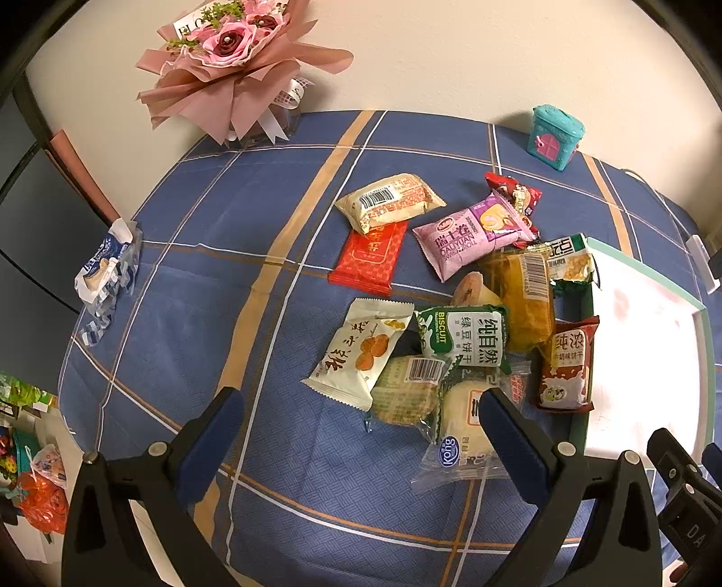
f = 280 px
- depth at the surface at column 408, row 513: 16.5 cm
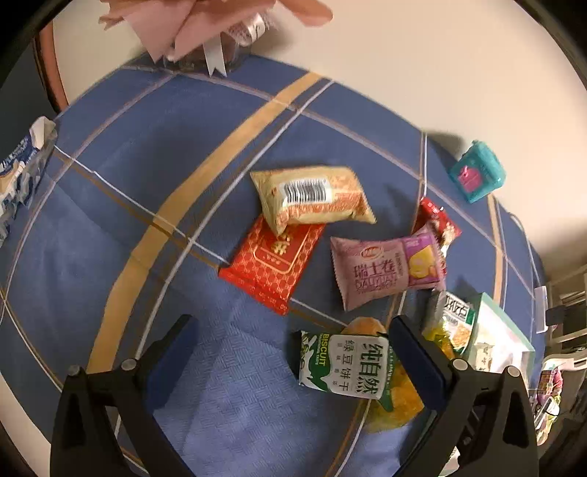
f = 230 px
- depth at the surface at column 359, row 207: 18.5 cm
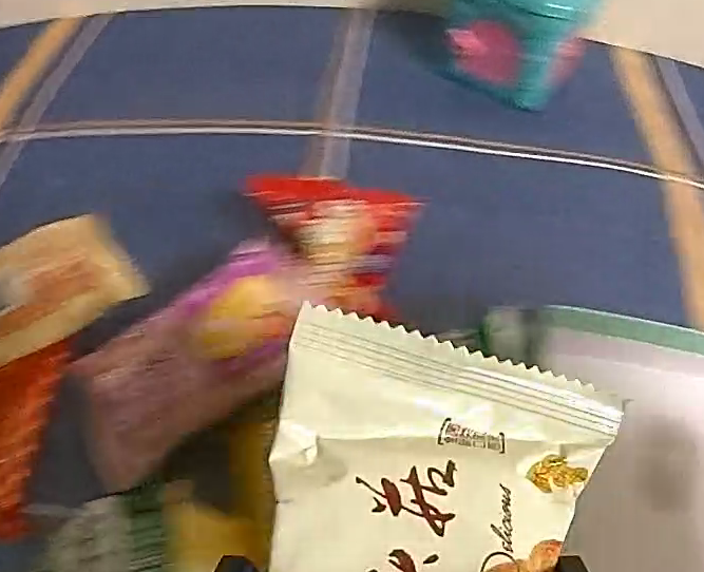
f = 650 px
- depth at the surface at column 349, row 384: 11.1 cm
